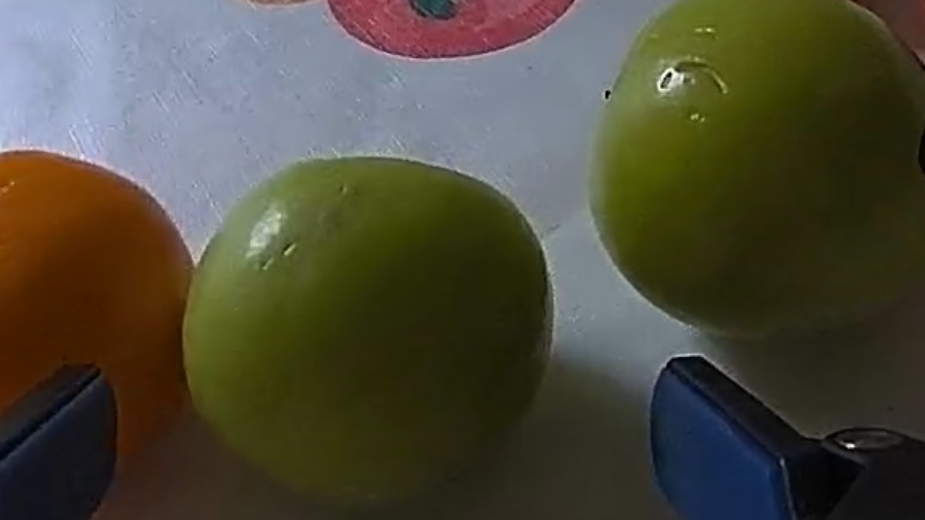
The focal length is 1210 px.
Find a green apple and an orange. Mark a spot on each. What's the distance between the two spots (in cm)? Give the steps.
Green apple: pixel (365, 336), depth ≈ 14.8 cm
Orange: pixel (23, 264), depth ≈ 17.0 cm
Offset in the image plane ≈ 5.1 cm
Depth offset = 17.0 − 14.8 = 2.2 cm
Total distance = √(offset in the image plane² + depth offset²) = √(5.1² + 2.2²) = 5.6 cm
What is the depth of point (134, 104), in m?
0.260
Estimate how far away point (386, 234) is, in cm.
15.2
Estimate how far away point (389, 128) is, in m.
0.234
